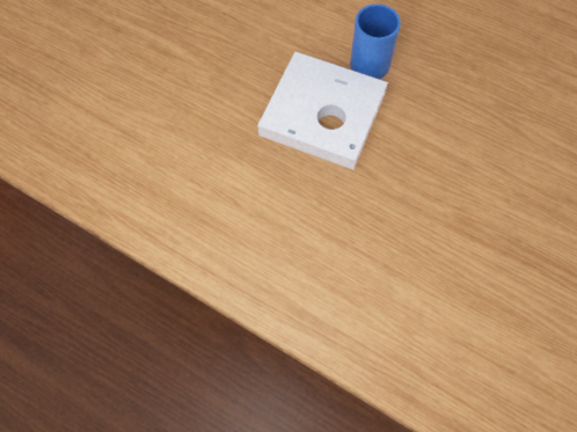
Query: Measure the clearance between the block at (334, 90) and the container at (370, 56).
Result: Approximately 1.4 cm.
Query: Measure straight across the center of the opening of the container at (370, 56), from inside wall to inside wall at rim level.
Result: Approximately 6.7 cm.
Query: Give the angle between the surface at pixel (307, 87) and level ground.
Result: Approximately 0 degrees.
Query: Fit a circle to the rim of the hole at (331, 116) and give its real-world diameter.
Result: Approximately 5.0 cm.
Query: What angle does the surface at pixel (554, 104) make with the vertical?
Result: Approximately 90 degrees.
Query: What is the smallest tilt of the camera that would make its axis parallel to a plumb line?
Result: Approximately 21 degrees.
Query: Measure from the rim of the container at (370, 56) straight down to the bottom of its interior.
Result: Approximately 11.4 cm.
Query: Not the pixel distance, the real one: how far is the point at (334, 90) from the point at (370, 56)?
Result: Approximately 8.5 cm.
